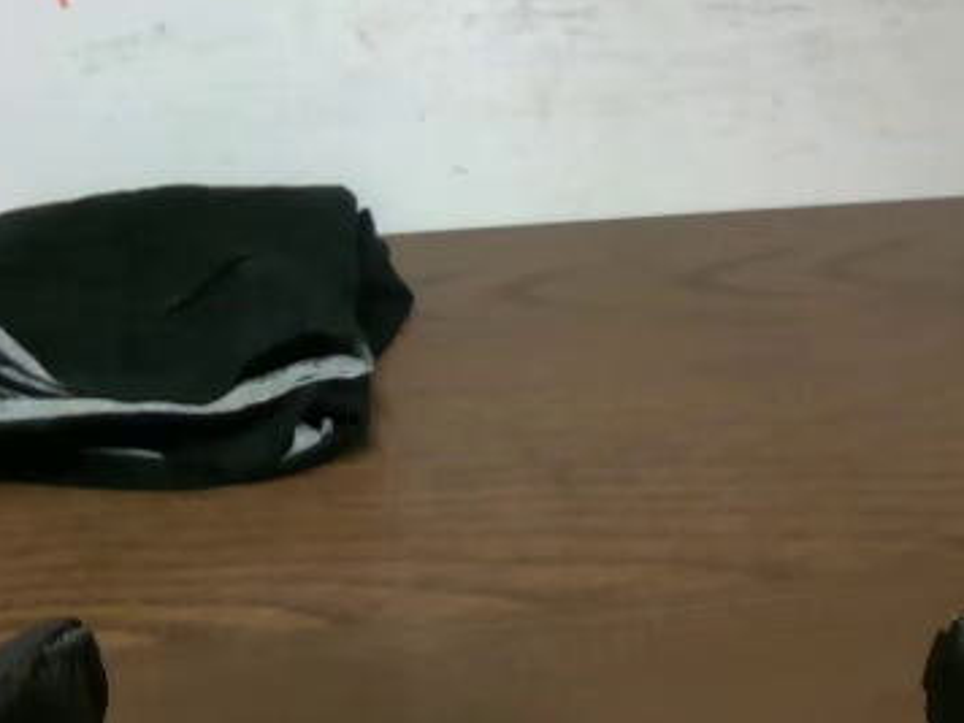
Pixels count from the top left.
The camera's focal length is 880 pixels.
- What's the camera depth reading for the folded black garment at 123,337? In cm, please. Tell me briefly.
- That's 41.8 centimetres.
- Tell me the sideways offset of the folded black garment at 123,337 relative to the end effector. In cm, please. Tell me briefly.
- Just about 19.0 centimetres to the left.
